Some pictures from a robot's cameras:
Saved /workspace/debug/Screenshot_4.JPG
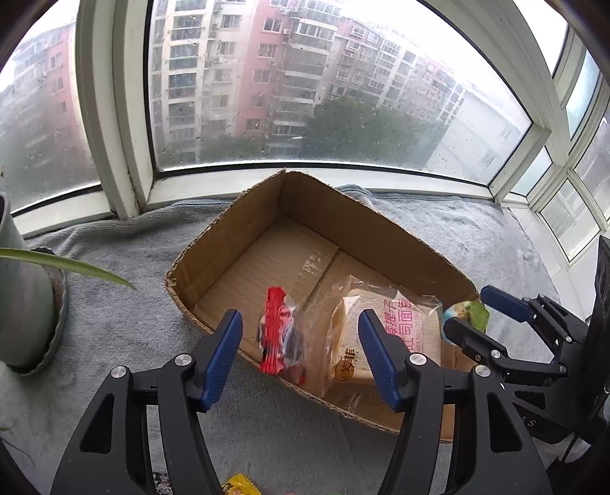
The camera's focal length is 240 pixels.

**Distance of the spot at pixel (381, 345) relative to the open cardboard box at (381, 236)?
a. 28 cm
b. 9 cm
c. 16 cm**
c.

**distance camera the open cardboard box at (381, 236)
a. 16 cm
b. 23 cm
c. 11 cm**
b.

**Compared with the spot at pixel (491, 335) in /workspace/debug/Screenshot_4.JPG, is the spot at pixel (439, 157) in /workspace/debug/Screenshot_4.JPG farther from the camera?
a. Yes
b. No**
a.

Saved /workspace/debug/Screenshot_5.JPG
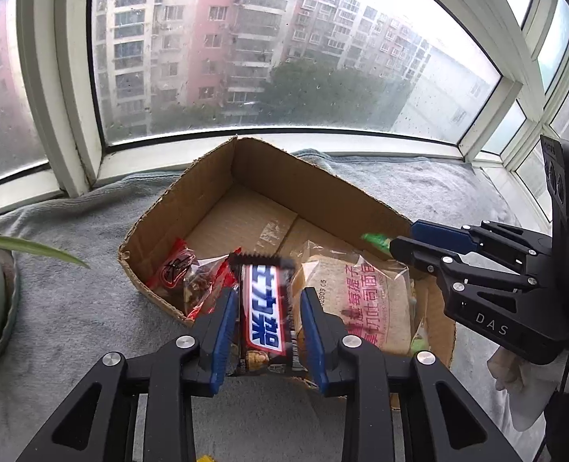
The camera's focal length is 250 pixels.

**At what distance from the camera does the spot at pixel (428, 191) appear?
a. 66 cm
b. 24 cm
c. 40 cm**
c.

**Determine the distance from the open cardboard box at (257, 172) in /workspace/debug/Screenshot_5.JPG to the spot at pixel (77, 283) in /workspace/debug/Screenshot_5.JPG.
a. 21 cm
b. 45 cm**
a.

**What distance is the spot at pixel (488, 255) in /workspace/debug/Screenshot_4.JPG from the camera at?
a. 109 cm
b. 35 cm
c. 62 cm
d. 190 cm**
b.

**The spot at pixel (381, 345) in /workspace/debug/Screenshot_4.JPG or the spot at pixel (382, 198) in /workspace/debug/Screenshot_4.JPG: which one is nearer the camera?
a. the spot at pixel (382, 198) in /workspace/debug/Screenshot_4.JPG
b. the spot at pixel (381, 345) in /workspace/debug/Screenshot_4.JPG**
b.

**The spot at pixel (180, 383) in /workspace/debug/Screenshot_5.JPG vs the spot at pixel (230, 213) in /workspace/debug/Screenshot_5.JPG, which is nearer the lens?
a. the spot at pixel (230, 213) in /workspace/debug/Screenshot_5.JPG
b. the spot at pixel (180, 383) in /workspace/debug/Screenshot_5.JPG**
b.

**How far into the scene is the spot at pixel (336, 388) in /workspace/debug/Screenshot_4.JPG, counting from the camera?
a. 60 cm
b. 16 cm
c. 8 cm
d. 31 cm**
b.

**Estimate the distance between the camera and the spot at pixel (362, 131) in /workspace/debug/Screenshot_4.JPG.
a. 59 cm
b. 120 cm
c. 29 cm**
c.

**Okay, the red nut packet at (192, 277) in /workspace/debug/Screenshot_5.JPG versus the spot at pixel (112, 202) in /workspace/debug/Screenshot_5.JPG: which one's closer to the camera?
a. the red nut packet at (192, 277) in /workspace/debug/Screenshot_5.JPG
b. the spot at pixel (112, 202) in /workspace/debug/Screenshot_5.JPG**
a.

